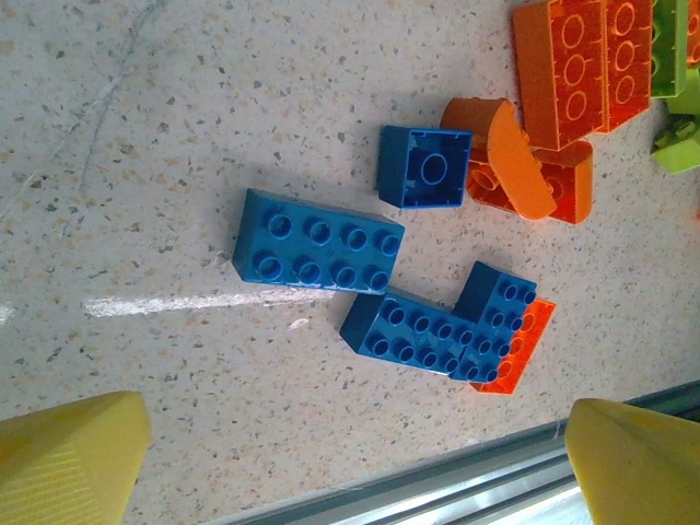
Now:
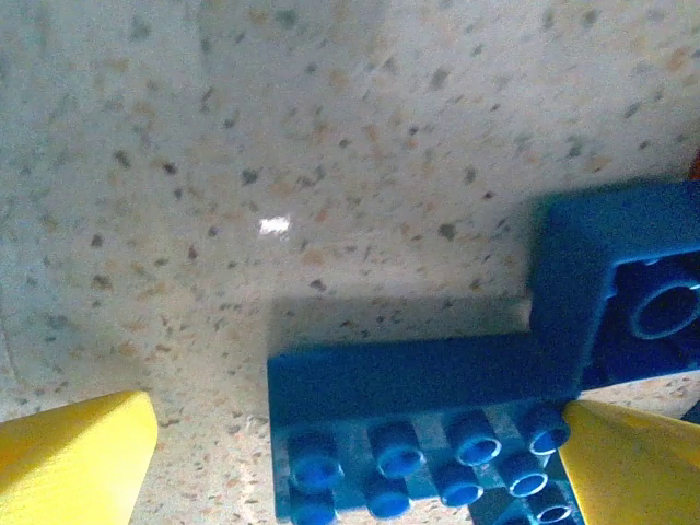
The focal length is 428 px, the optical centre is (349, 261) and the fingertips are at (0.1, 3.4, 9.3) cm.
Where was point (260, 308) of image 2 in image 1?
[244, 164]
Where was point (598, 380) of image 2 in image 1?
[411, 204]
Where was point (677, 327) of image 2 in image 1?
[439, 178]
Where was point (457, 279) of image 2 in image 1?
[344, 167]
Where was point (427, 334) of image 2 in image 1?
[328, 201]
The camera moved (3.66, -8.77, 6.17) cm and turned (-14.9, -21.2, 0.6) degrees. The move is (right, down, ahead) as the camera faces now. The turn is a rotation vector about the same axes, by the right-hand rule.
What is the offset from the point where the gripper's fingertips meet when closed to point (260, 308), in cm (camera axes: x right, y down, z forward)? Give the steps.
Match in image 1: (244, 164)
Lens distortion: small
With the camera's turn undone = (244, 164) rotated by (14.9, 21.2, -0.6) degrees = (402, 40)
Disparity in y = 40 − 308 = -268 px
Pixels from centre = 40 − 261 = -221 px
Depth = (focal length × move down − pixels from centre × move ahead) ÷ disparity = (428 × (-8.77) − (-221) × 6.17) ÷ (-268) = (-3753.56 − (-1363.57)) ÷ (-268) = -2389.99 ÷ (-268) = 8.9 cm
Right of the camera = (x − centre x) × depth ÷ focal length = (260 − 349) × 8.9 ÷ 428 = -1.9 cm
Down from the camera = (y − centre y) × depth ÷ focal length = (308 − 261) × 8.9 ÷ 428 = 1.0 cm
Offset = (right, down, depth) − fingertips = (-1.9, 1.0, 8.9) − (0.1, 3.4, 9.3) = (-2.0, -2.4, -0.4) cm
Between the fingers? no
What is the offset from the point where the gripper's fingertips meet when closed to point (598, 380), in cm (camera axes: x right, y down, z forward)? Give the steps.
Match in image 1: (411, 204)
Lens distortion: small
With the camera's turn undone = (411, 204) rotated by (14.9, 21.2, -0.6) degrees = (603, 63)
Disparity in y = 63 − 380 = -317 px
Pixels from centre = 63 − 261 = -198 px
Depth = (focal length × move down − pixels from centre × move ahead) ÷ disparity = (428 × (-8.77) − (-198) × 6.17) ÷ (-317) = (-3753.56 − (-1221.66)) ÷ (-317) = -2531.9 ÷ (-317) = 8.0 cm
Right of the camera = (x − centre x) × depth ÷ focal length = (598 − 349) × 8.0 ÷ 428 = 4.7 cm
Down from the camera = (y − centre y) × depth ÷ focal length = (380 − 261) × 8.0 ÷ 428 = 2.2 cm
Offset = (right, down, depth) − fingertips = (4.7, 2.2, 8.0) − (0.1, 3.4, 9.3) = (4.6, -1.2, -1.3) cm
Between the fingers? maybe
